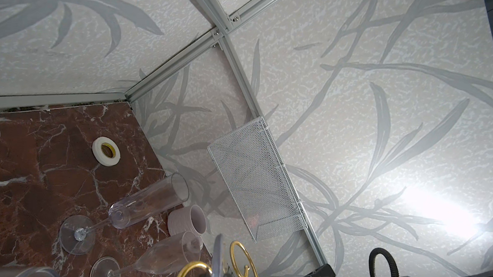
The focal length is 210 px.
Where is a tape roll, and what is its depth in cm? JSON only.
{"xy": [105, 150], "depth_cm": 54.1}
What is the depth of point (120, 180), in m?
0.553
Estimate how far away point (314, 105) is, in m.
0.650
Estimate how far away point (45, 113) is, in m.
0.438
